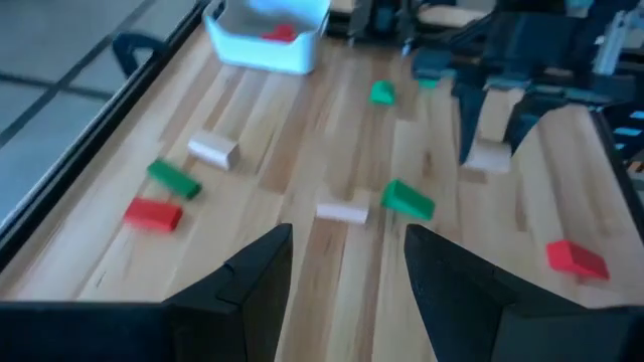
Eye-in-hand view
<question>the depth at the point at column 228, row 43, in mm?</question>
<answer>Approx. 548 millimeters</answer>
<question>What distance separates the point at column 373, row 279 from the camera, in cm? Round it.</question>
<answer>Approx. 36 centimeters</answer>
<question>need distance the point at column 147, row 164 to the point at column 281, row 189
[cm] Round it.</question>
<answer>Approx. 19 centimeters</answer>
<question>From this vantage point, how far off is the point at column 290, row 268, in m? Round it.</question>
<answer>Approx. 0.10 meters</answer>
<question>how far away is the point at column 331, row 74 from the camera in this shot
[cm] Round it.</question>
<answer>Approx. 57 centimeters</answer>
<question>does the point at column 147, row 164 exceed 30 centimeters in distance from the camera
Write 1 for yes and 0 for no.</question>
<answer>1</answer>
